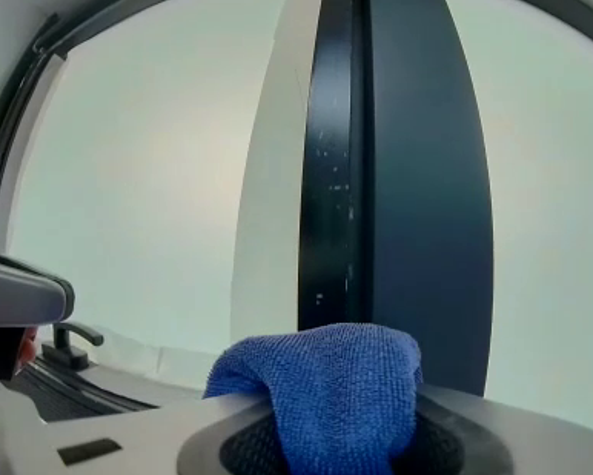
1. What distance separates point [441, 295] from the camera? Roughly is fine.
It's 4 inches away.
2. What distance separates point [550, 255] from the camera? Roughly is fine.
It's 7 inches away.
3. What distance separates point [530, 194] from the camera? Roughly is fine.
It's 8 inches away.
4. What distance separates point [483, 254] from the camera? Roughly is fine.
It's 4 inches away.
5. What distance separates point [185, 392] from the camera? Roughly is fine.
It's 9 inches away.
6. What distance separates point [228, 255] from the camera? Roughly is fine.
It's 10 inches away.
